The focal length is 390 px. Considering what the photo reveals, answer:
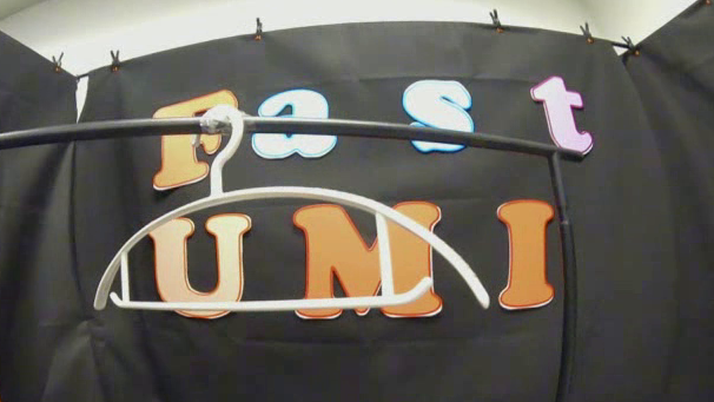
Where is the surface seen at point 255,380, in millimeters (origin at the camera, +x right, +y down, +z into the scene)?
(-276, 581, 938)

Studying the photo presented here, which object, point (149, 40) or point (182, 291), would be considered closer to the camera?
point (182, 291)

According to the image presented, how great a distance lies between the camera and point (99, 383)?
35.27 inches

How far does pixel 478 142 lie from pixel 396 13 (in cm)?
111.2

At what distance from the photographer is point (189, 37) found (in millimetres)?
1295

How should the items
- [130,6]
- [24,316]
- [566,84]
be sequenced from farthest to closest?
[130,6] > [566,84] > [24,316]

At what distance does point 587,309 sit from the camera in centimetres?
88.3

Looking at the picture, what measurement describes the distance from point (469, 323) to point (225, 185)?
0.837 m

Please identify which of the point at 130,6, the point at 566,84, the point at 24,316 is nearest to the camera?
the point at 24,316

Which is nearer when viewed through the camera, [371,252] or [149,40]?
[371,252]

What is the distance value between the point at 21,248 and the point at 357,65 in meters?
1.271

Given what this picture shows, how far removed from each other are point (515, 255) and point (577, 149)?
432 millimetres

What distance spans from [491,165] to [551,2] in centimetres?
118.8

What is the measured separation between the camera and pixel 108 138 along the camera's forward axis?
1.100ft

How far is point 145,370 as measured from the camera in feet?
3.225

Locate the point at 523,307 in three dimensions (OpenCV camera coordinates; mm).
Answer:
(455, 299, 900)

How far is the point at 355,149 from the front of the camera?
1.079 m

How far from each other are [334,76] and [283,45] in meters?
0.247

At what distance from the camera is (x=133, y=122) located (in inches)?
13.43

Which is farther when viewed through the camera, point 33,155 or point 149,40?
point 149,40

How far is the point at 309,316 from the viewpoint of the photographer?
0.977 metres

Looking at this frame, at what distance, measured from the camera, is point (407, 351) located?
0.918 m

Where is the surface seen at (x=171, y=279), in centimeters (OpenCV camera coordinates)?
(-57.7, 27.5, 105.4)
